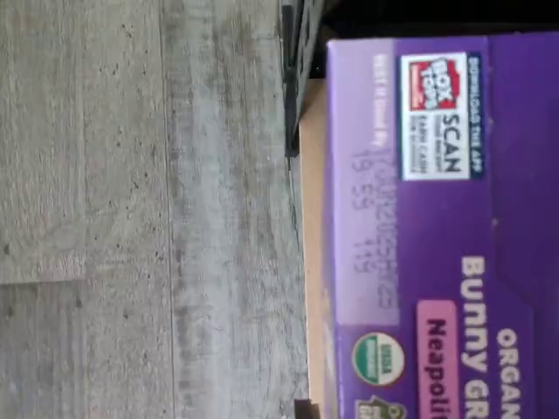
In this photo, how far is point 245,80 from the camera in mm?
382

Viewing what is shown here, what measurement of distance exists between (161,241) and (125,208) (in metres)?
0.034

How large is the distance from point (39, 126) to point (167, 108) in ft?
0.291

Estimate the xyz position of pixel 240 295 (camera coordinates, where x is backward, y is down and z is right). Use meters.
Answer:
(-0.370, 0.054, -0.033)

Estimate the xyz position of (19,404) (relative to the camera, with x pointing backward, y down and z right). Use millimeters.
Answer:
(-354, 124, -179)

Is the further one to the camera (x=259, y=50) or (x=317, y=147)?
(x=259, y=50)

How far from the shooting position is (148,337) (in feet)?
1.191

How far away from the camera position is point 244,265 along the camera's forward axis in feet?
1.219

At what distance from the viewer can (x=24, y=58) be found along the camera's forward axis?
0.374 m

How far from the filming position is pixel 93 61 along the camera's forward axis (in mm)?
376

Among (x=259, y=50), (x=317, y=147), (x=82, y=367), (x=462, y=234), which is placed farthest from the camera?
(x=259, y=50)

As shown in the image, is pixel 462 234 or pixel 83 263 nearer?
pixel 462 234

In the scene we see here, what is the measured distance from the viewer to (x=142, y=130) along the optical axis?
0.375m

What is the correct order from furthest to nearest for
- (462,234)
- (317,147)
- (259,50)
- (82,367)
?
(259,50) → (82,367) → (317,147) → (462,234)

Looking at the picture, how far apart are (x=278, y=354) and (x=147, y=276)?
0.349ft

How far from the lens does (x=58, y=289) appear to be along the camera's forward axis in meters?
0.362

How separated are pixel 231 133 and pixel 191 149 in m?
0.031

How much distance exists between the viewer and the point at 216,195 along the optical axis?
374 mm

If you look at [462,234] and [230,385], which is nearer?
[462,234]

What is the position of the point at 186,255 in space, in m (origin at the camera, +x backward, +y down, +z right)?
(-0.369, 0.025, -0.071)

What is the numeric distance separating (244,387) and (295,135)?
0.574 feet

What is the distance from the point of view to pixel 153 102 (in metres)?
0.377

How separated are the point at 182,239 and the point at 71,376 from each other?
11.7cm
